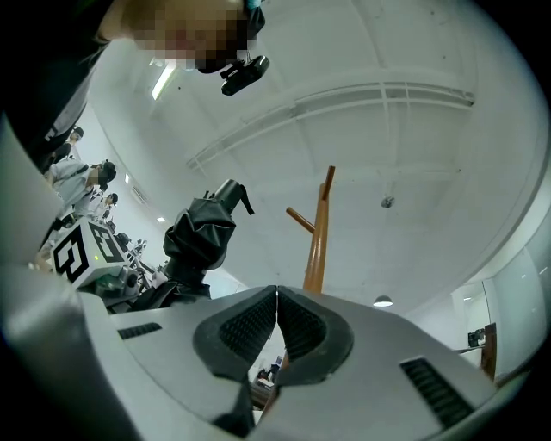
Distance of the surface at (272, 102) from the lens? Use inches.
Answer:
The depth is 59.2 in.
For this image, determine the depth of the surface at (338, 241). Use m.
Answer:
The depth is 3.248 m.
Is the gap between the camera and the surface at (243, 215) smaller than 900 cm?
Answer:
Yep
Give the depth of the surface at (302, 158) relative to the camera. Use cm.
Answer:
I'd say 217.9 cm.
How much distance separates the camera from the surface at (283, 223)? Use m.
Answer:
I'd estimate 3.555 m.
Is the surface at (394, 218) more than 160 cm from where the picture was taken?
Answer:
Yep
